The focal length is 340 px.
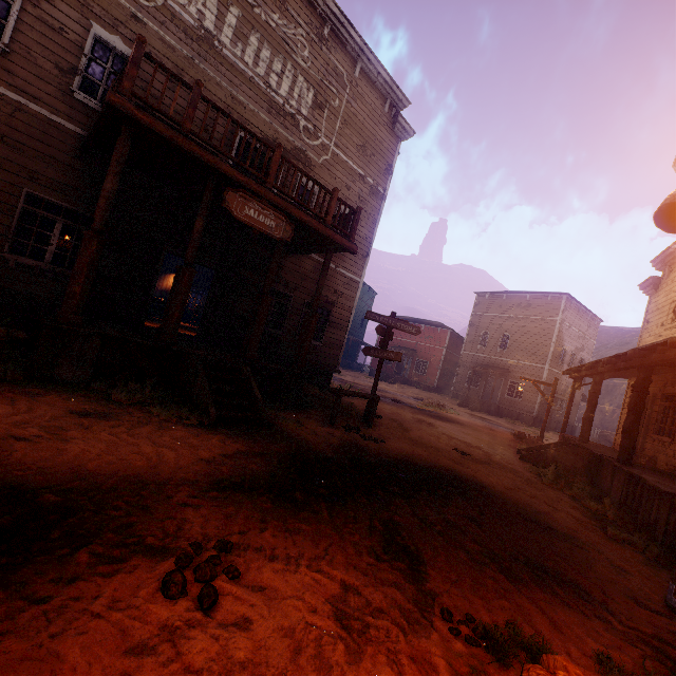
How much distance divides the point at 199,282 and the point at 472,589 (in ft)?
72.1

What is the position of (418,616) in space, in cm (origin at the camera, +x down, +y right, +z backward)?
(215, 62, -261)

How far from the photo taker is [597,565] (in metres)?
4.46

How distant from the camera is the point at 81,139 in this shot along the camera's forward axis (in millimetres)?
7672

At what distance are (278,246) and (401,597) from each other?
7547 mm

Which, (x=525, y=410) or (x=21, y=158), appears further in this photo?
(x=525, y=410)

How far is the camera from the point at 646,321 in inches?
549

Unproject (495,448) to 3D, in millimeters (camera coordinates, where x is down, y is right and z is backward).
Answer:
(3924, 5614, -12016)

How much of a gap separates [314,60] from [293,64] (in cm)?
99

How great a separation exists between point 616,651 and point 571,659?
1.99ft

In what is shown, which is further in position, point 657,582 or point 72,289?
point 72,289

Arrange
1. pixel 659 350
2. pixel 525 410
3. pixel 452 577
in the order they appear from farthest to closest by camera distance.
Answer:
1. pixel 525 410
2. pixel 659 350
3. pixel 452 577

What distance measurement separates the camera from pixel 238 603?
7.44ft

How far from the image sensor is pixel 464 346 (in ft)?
110

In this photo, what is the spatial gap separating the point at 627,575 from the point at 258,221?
27.8 ft

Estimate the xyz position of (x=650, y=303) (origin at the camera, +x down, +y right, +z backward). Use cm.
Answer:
(-143, 1300, -1408)

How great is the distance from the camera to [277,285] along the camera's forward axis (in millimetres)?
11852

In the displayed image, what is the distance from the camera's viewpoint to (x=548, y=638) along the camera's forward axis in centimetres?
278

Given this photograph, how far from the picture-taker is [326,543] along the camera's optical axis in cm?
324

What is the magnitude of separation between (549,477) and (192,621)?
29.9 ft

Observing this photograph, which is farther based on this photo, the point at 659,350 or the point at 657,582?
the point at 659,350

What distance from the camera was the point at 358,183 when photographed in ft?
44.9

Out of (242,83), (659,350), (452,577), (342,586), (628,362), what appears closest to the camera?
(342,586)
